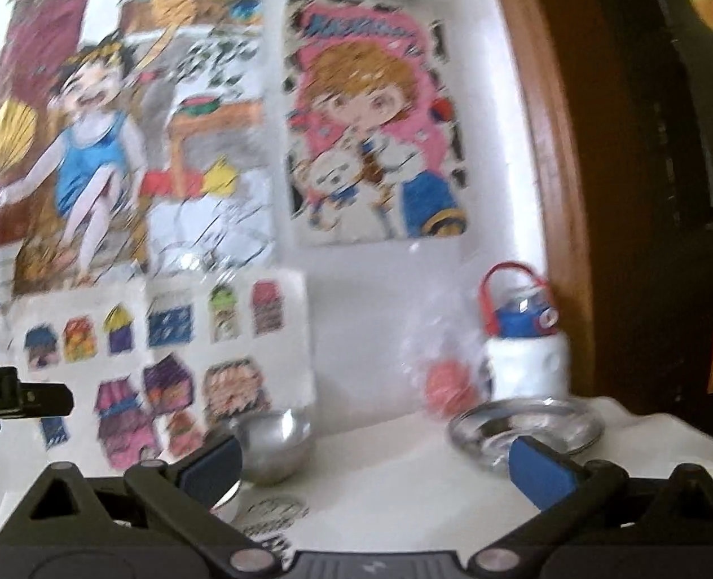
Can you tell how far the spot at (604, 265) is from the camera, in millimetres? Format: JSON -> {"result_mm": 509}
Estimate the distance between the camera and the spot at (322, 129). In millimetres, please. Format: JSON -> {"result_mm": 510}
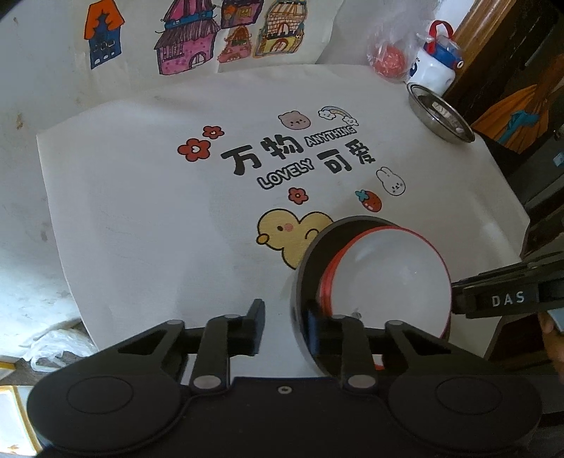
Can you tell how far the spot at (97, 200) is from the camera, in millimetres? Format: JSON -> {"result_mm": 180}
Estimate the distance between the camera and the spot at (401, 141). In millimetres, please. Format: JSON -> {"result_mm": 340}
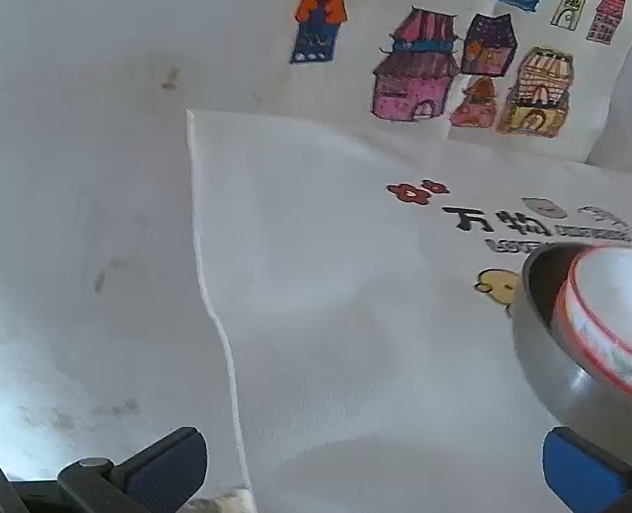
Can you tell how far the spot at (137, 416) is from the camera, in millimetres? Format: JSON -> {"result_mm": 635}
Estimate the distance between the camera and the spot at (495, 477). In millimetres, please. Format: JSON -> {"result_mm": 178}
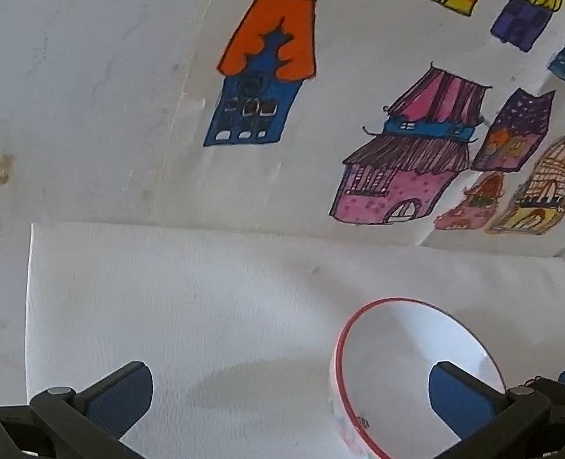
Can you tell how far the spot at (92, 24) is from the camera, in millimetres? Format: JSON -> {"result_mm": 146}
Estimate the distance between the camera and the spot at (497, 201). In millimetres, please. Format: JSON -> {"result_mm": 282}
